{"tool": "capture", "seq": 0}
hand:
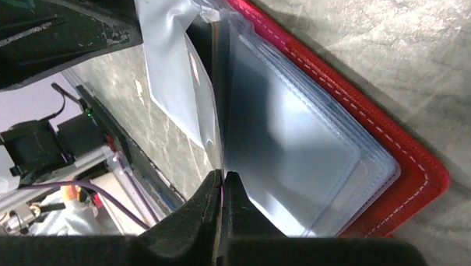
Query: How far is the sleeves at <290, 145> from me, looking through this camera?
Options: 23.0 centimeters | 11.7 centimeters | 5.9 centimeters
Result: 11.7 centimeters
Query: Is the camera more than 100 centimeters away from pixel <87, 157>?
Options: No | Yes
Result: No
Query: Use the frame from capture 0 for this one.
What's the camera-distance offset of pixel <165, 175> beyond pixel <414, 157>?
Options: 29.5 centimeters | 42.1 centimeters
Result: 29.5 centimeters
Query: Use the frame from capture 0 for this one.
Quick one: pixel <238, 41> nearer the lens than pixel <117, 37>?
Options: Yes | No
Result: Yes
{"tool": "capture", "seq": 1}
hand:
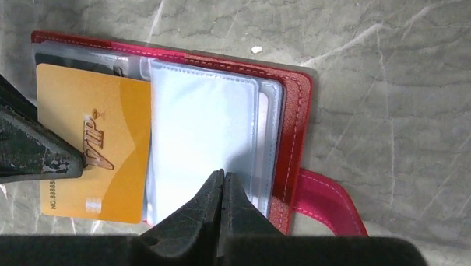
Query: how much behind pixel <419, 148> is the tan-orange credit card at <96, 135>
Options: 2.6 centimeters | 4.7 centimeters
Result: 4.7 centimeters
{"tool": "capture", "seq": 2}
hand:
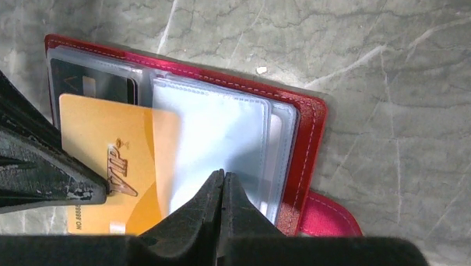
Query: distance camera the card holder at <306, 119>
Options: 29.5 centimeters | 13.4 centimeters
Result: 13.4 centimeters
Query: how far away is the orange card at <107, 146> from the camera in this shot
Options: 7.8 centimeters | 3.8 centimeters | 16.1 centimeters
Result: 16.1 centimeters
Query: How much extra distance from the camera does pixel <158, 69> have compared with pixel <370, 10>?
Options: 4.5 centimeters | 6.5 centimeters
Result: 4.5 centimeters
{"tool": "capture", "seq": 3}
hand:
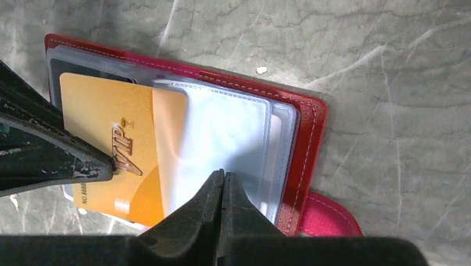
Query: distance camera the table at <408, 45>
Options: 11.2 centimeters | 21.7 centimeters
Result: 11.2 centimeters
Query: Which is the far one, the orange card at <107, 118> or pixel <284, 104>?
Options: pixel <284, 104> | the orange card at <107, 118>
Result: the orange card at <107, 118>
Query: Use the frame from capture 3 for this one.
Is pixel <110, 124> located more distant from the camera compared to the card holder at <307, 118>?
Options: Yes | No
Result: Yes
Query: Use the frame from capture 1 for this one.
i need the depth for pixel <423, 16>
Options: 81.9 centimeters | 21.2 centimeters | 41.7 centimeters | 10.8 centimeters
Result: 10.8 centimeters
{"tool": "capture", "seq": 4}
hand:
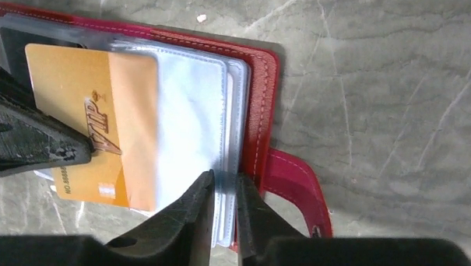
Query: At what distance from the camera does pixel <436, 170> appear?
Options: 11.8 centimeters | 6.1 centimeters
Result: 11.8 centimeters
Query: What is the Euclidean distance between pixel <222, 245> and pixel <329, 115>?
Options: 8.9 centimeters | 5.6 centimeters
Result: 8.9 centimeters
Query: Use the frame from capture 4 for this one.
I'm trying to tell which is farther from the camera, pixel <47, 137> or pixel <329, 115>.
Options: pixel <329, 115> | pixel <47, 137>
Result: pixel <47, 137>
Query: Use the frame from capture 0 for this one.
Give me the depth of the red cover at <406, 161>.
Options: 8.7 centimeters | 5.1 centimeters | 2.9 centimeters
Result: 8.7 centimeters
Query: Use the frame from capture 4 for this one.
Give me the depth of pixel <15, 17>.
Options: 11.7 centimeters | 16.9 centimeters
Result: 16.9 centimeters
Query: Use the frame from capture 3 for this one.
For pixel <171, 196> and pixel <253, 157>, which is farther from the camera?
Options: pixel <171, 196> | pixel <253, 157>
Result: pixel <171, 196>
